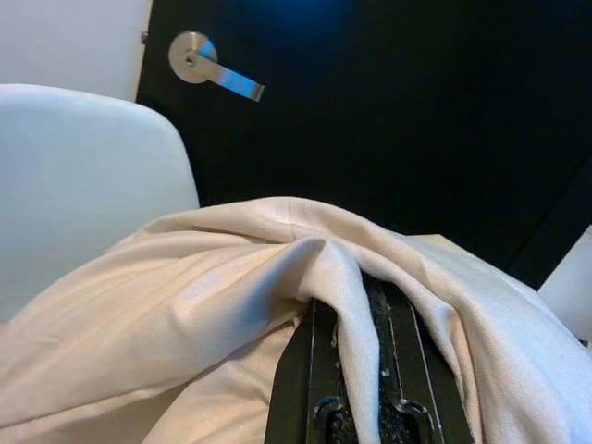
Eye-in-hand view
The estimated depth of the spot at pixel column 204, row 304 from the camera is 8.9 centimeters.
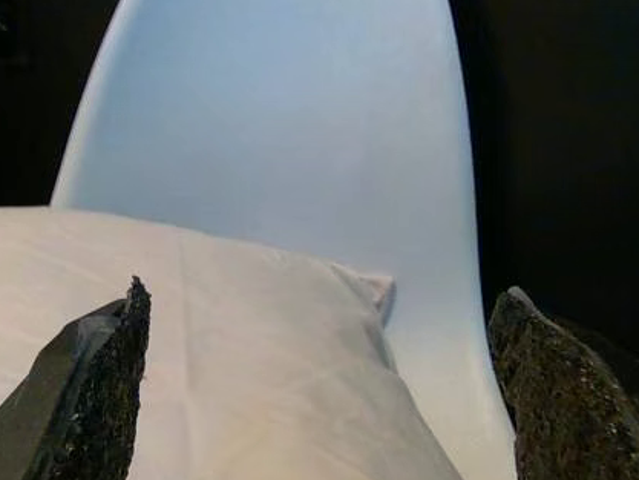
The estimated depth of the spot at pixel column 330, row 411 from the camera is 27.8 centimeters.
